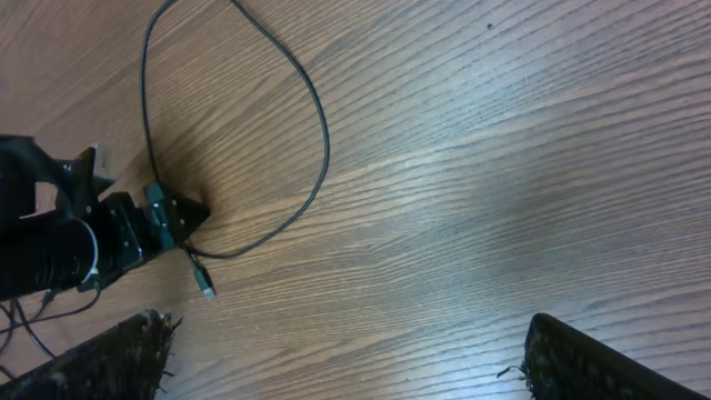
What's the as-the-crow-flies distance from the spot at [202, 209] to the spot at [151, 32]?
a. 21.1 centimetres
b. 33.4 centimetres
a
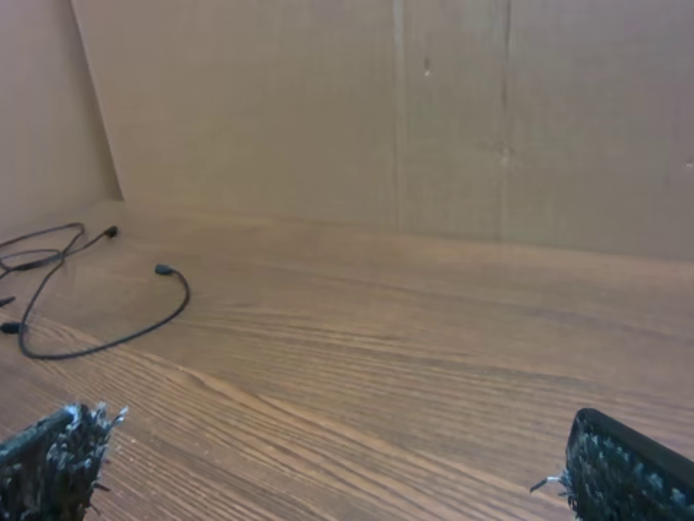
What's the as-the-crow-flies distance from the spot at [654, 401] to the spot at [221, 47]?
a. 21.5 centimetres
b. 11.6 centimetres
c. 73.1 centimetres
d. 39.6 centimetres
c
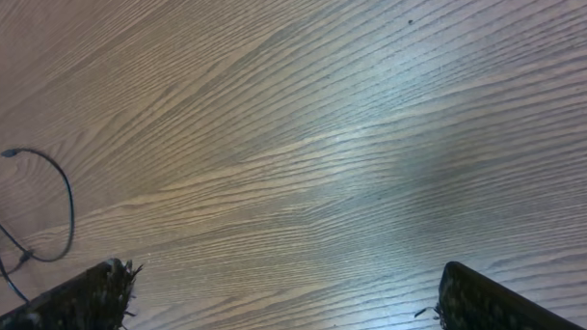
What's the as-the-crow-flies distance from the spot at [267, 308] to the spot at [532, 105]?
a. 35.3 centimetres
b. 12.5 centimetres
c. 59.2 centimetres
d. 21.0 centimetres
a
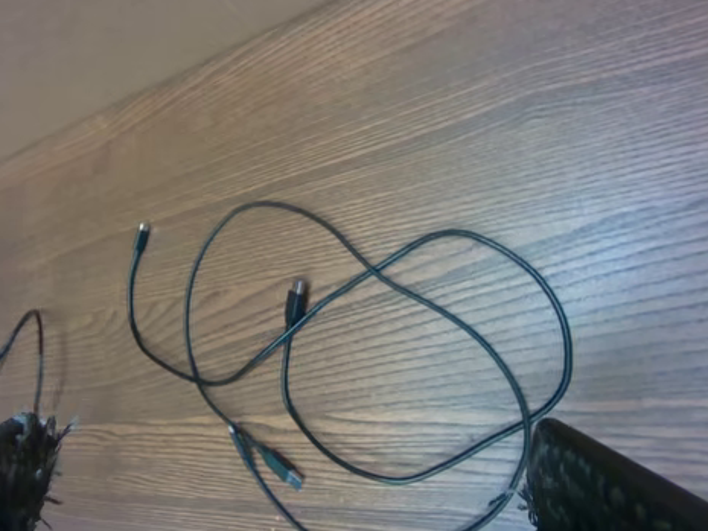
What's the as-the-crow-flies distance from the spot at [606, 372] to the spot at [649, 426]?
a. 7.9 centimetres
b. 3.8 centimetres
b
